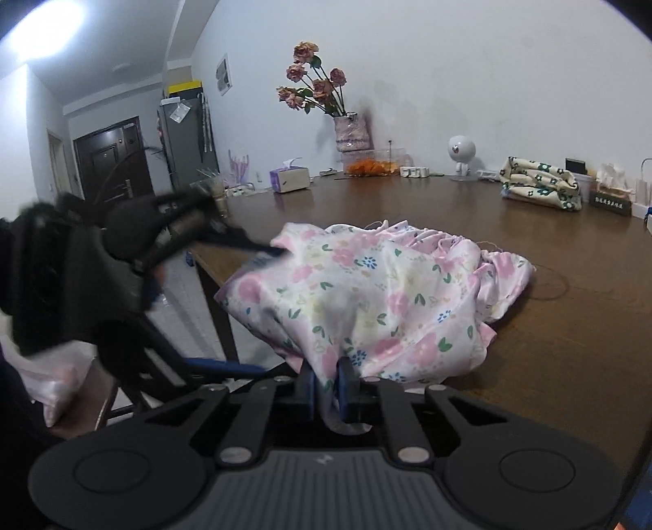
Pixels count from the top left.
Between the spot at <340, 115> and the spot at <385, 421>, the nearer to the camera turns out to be the spot at <385, 421>.
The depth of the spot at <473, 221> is 40.2 cm.
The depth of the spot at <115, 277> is 17.9 cm.
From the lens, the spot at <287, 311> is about 14.6 cm away.
